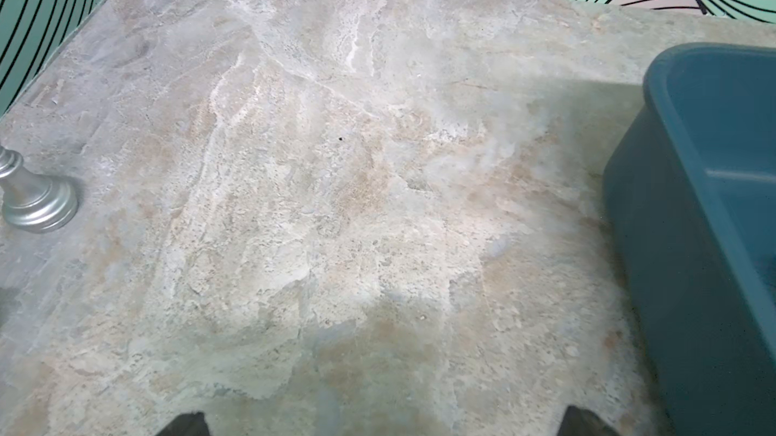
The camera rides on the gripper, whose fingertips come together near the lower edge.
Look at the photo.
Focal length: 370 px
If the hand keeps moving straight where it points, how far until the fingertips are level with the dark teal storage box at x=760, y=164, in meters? The dark teal storage box at x=760, y=164 is 0.147 meters ahead.
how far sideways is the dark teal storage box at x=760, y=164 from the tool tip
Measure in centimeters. Roughly 22.7 centimeters to the right.
